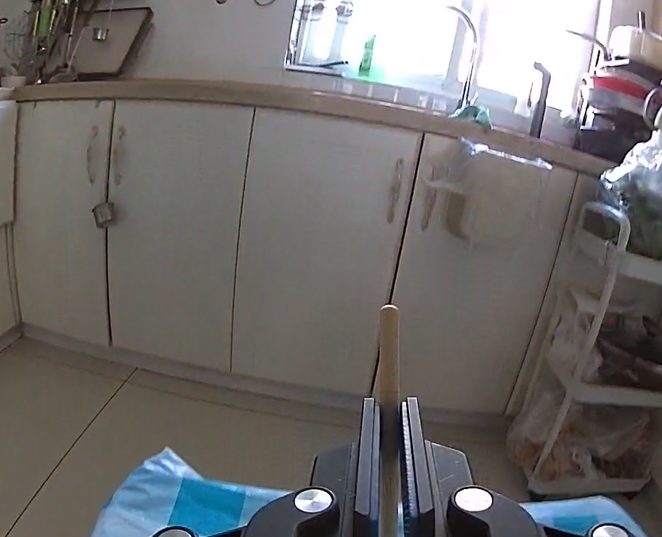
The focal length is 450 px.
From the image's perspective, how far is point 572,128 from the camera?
134.7 centimetres

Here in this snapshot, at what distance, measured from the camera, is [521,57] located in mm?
1355

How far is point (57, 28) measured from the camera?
1.241 meters

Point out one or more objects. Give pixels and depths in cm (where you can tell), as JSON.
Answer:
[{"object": "wooden chopstick", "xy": [387, 358]}, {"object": "white rolling shelf cart", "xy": [634, 397], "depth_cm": 76.3}]

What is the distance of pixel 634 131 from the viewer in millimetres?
1070

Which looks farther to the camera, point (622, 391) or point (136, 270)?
point (136, 270)

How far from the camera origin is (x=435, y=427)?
1118mm

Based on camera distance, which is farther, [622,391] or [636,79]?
[636,79]

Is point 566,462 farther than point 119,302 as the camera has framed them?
No

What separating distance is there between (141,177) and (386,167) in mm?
576

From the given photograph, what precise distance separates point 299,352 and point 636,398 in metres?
0.804

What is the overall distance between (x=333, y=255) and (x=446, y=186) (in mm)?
306

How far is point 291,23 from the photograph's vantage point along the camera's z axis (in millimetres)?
1356

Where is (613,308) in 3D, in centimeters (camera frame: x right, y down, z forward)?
(66.5, 8.6, 90.5)

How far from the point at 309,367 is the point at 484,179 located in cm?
62.7

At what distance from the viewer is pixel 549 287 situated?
97.2cm

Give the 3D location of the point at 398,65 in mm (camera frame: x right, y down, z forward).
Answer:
(215, -699, 1412)

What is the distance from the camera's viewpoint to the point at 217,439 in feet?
3.240
